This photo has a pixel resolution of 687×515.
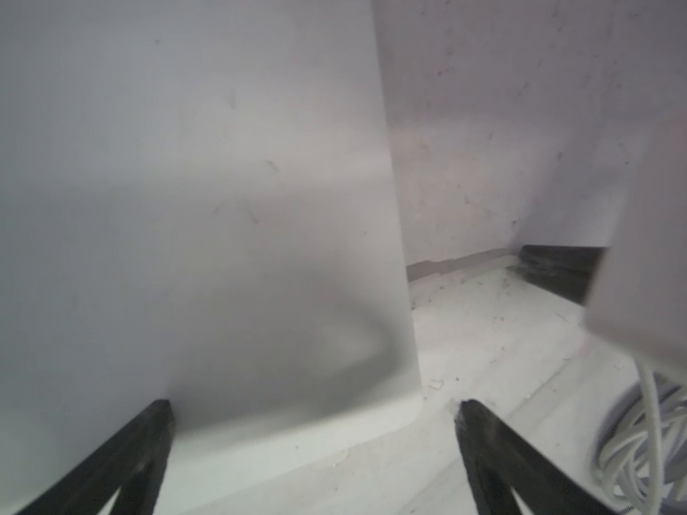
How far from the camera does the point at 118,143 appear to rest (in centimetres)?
8.0

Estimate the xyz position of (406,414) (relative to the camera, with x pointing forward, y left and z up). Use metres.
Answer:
(0.140, -0.029, -0.069)

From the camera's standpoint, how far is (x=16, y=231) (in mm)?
77

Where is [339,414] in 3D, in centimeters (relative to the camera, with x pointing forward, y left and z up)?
(12.8, 0.2, -6.4)

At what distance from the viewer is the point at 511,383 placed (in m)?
0.170

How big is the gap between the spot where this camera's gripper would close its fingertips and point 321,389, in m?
0.029

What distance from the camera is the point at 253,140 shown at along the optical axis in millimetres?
93

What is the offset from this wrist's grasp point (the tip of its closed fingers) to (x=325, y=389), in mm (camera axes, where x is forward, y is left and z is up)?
(30, 0, -4)

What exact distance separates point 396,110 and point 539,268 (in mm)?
95

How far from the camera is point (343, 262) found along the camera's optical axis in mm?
116

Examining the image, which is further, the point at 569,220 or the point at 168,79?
the point at 569,220

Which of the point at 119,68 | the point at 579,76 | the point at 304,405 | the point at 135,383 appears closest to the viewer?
the point at 119,68

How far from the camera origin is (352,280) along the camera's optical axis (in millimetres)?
118

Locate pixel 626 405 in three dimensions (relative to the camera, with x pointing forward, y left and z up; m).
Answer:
(0.204, -0.182, -0.090)

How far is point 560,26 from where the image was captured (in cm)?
13.6

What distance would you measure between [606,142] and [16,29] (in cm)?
23.7

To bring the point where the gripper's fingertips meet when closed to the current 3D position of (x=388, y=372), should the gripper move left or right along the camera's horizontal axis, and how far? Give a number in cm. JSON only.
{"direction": "right", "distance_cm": 2.8}

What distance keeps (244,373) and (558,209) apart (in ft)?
0.548

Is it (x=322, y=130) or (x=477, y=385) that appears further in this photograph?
(x=477, y=385)

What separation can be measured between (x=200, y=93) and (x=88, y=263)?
2.42 inches

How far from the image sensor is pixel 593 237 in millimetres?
167

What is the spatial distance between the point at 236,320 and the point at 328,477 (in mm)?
92

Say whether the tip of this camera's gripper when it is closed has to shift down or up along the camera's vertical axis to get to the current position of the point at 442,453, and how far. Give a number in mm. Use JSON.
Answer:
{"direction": "down", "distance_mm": 50}

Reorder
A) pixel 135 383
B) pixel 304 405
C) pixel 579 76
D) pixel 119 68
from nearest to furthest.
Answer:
1. pixel 119 68
2. pixel 135 383
3. pixel 304 405
4. pixel 579 76

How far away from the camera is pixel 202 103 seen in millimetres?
85

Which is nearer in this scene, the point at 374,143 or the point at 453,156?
the point at 374,143

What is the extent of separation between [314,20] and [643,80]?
0.568 feet
